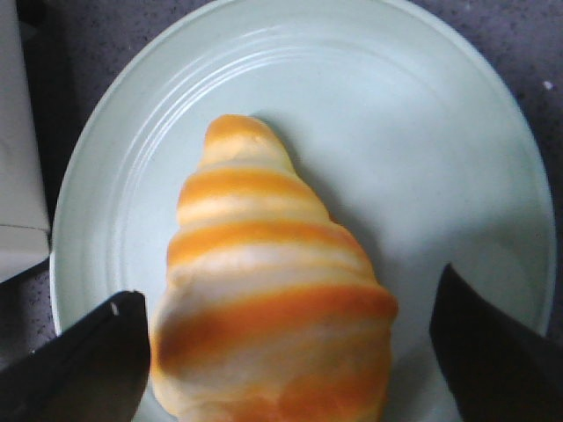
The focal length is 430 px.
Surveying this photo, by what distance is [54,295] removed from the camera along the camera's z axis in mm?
193

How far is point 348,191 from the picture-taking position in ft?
0.557

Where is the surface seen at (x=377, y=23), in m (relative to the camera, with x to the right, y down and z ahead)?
(0.036, -0.064, 0.158)

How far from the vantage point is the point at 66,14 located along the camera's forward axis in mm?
269

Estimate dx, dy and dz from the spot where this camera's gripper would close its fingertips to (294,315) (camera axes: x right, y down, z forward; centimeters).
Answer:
(0.1, -0.2, -0.5)

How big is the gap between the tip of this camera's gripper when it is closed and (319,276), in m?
0.014

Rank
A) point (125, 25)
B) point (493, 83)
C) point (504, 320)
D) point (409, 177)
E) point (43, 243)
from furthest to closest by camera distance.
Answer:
1. point (125, 25)
2. point (43, 243)
3. point (409, 177)
4. point (493, 83)
5. point (504, 320)

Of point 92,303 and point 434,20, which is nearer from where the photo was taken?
point 434,20

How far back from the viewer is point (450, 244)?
14.8cm

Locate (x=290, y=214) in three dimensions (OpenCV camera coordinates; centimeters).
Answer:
(0.4, 0.4, 13.5)

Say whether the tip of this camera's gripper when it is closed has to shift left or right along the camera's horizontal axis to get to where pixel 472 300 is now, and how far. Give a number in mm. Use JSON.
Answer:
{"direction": "right", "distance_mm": 41}

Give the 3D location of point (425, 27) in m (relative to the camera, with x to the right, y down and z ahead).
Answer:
(0.049, -0.057, 0.145)

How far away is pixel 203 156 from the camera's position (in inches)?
6.54

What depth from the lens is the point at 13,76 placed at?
21.7cm

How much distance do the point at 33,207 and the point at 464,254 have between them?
7.09 inches

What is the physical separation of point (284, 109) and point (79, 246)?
11.3 cm

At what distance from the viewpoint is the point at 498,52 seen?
0.527ft

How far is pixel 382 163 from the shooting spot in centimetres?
16.6

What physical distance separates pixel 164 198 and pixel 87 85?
9.7 centimetres

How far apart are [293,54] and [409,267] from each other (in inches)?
3.88

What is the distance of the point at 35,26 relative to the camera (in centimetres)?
27.2

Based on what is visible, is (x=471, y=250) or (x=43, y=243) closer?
(x=471, y=250)

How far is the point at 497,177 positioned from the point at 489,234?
0.71 inches

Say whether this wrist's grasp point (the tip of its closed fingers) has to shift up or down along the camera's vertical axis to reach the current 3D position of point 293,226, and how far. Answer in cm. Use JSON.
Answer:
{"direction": "up", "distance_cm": 2.4}

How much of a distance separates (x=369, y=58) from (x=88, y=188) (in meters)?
0.139

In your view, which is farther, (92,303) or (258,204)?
(92,303)

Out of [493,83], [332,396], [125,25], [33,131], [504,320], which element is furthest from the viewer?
[125,25]
